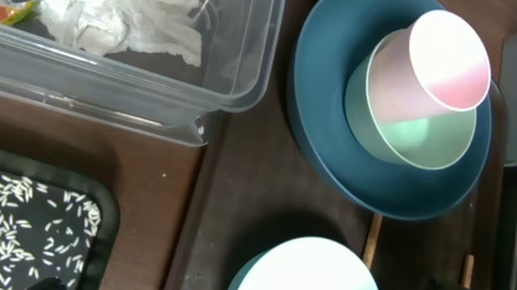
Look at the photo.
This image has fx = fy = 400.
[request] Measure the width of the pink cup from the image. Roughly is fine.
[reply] 9 cm
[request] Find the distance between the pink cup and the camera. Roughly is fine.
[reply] 30 cm
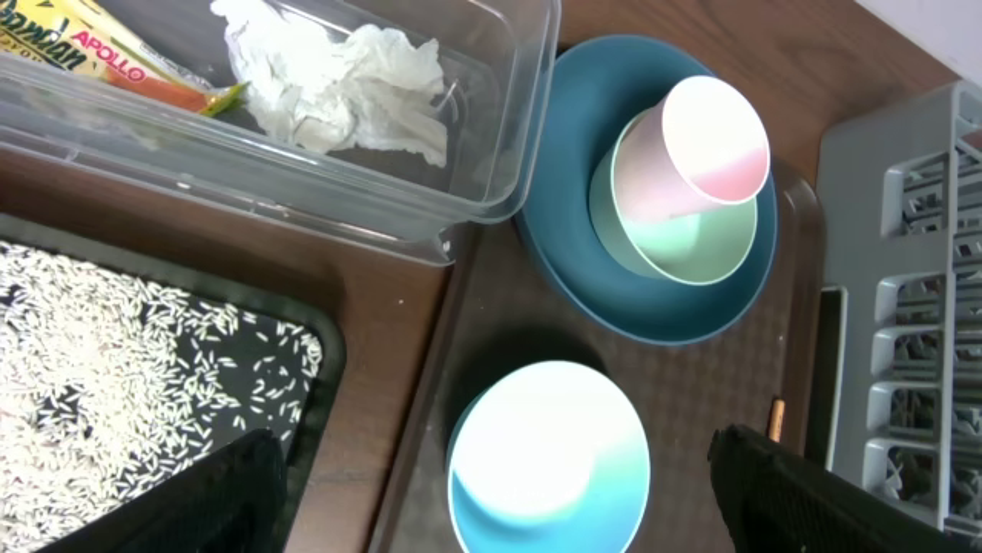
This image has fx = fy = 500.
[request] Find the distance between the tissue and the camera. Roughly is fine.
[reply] 27 cm
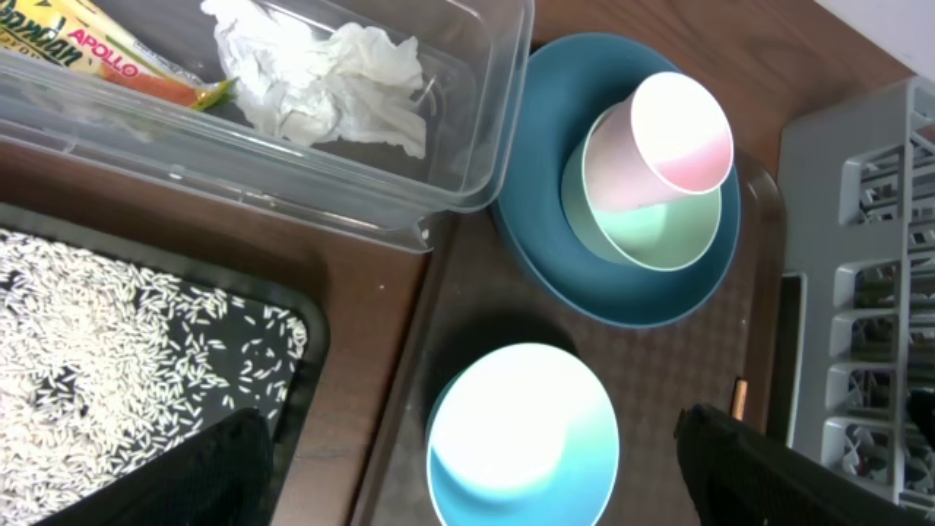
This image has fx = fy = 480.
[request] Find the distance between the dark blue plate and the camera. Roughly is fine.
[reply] 34 cm
